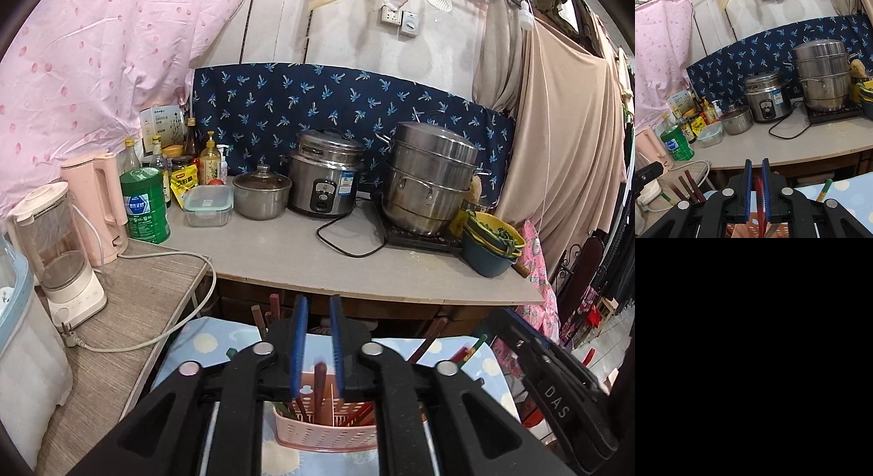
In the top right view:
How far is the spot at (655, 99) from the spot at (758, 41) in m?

0.780

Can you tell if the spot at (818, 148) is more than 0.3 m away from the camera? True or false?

true

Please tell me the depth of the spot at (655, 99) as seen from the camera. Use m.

0.785

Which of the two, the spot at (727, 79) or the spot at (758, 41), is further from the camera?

spot at (727, 79)

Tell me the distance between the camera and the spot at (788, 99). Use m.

0.787

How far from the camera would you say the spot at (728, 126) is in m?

0.787

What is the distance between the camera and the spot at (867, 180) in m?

0.295

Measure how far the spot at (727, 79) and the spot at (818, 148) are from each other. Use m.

0.822

